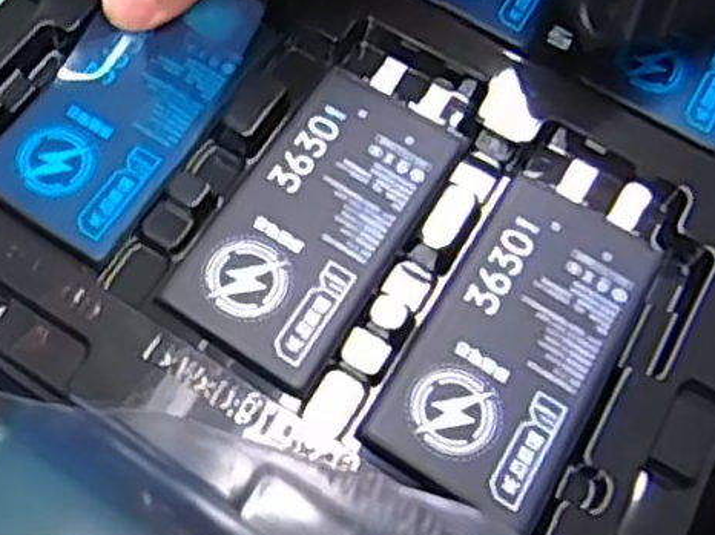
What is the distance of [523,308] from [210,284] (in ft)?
0.256

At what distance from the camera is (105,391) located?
234 millimetres

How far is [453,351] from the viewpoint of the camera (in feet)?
0.828

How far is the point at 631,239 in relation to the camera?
0.897 ft

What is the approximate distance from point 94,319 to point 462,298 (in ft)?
0.298

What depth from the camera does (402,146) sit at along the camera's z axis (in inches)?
10.74

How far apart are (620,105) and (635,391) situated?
3.21 inches

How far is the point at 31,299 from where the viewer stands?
0.238 m

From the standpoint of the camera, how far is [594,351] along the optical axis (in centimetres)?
25.7

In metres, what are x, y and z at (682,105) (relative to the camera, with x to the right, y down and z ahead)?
(0.090, -0.046, 0.290)

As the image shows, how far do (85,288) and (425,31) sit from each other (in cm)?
12.1

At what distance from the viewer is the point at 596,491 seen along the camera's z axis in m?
0.240

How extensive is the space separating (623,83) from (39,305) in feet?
0.560

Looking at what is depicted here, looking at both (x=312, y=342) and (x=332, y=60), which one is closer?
(x=312, y=342)

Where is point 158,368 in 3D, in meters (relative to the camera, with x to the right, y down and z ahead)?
(-0.047, 0.023, 0.237)

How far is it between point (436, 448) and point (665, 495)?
0.055 m

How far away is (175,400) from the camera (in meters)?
0.233

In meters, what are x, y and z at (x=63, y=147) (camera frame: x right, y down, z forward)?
(-0.077, -0.031, 0.258)

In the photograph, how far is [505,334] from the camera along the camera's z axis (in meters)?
0.256

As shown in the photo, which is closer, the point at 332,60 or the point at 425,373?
the point at 425,373
